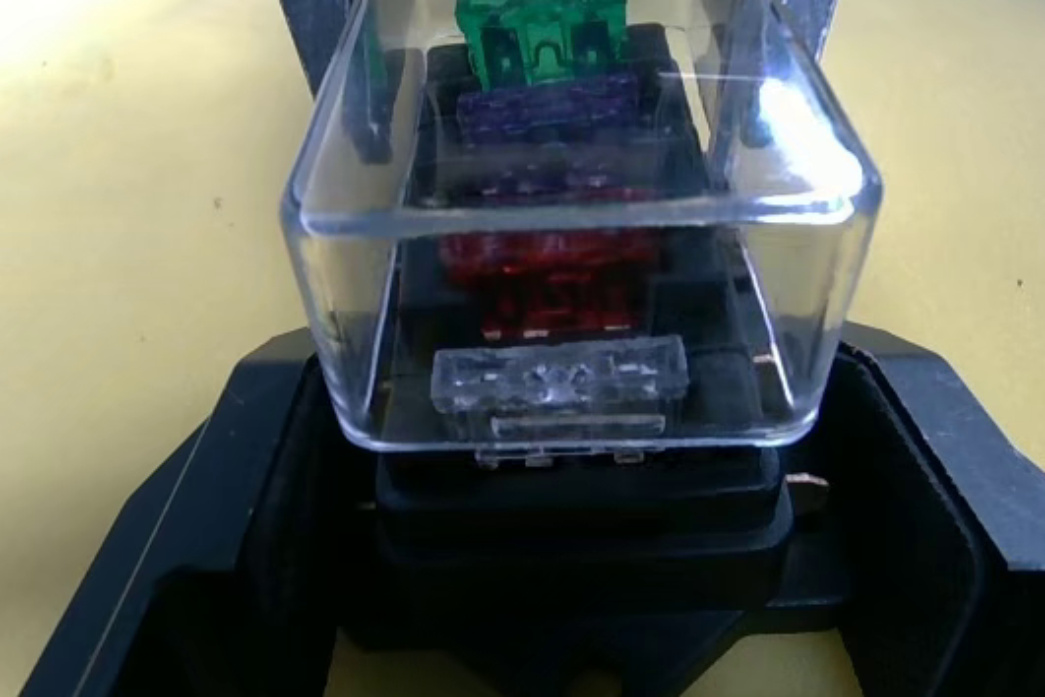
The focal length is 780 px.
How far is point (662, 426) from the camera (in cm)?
6.0
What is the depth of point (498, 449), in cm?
6.2
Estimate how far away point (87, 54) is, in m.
0.18
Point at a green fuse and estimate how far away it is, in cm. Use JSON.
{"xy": [559, 32], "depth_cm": 8.7}
